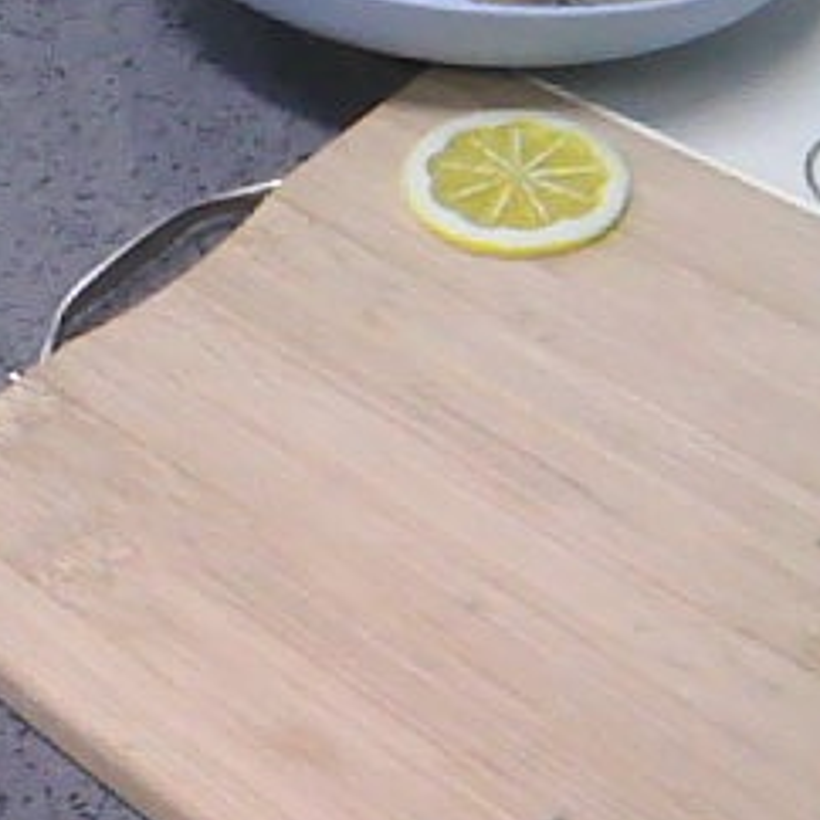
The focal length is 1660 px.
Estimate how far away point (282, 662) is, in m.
0.35
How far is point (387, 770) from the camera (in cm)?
33.2
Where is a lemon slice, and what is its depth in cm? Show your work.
Pixel: (506, 181)
Edge pixels: (404, 182), (628, 182)
Size in the image = 628 - 404 = 224 px
Actual size ~ 5.8 cm
Distance = focal length * actual size / size in the image = 1660 * 5.8 / 224 = 43.0 cm
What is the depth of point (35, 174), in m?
0.48
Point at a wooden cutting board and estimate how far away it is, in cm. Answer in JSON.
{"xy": [716, 537], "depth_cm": 36.6}
